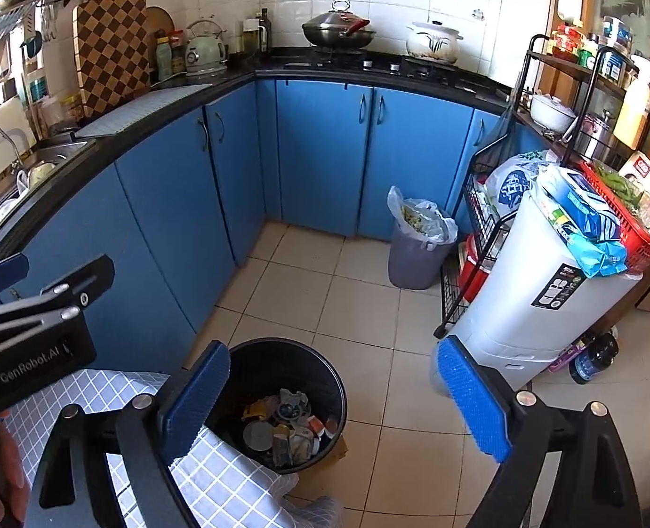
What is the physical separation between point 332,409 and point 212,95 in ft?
2.952

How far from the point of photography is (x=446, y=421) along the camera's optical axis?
0.818 metres

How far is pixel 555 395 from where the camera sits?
808 millimetres

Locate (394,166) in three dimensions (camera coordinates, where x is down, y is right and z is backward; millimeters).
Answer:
(-390, 275, -1087)

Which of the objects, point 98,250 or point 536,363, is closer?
point 98,250

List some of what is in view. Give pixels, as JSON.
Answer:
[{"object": "black wire rack", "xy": [560, 97]}]

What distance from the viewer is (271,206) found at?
1.397 meters

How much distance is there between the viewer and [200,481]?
9.39 inches

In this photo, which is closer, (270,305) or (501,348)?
(501,348)

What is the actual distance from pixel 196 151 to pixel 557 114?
3.548 feet

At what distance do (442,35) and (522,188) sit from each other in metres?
0.776

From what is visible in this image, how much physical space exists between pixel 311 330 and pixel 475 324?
1.970 ft

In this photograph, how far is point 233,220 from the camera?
109.1 centimetres

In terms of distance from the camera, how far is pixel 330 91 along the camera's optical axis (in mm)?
924

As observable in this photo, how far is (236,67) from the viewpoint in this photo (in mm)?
1050

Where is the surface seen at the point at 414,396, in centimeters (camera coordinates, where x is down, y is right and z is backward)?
(45.9, 30.6, -89.2)

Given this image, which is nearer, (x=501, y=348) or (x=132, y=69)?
(x=501, y=348)

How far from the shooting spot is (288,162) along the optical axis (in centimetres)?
119.0
